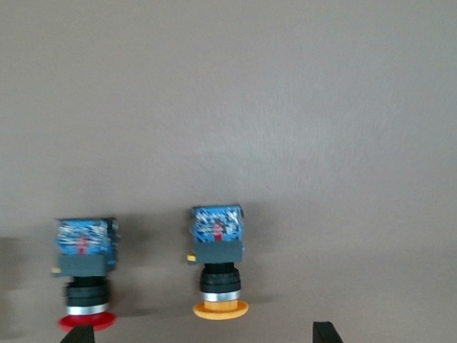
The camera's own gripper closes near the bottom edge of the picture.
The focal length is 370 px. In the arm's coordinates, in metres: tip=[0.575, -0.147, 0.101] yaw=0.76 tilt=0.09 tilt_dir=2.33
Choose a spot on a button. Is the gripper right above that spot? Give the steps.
Button: pixel (218, 262)
Going straight down, the gripper lands at: (212, 274)
Offset right in the picture ≈ 0.005 m
Offset up in the picture ≈ 0.011 m
Picture right, in the arm's axes = (cos(yaw), sin(yaw)) = (cos(0.76), sin(0.76)) = (0.725, 0.689)
Picture up, in the arm's axes = (-sin(yaw), cos(yaw)) = (-0.689, 0.725)
Move = offset right * picture right + offset up * picture up = 0.005 * (0.725, 0.689) + 0.011 * (-0.689, 0.725) = (-0.004, 0.011) m
New position = tip + move = (0.575, -0.147) + (-0.004, 0.011) = (0.571, -0.136) m
Distance to move = sqrt((-0.004)^2 + 0.011^2) = 0.012 m
Lined up (within 0.02 m)? 0.012 < 0.02, so yes
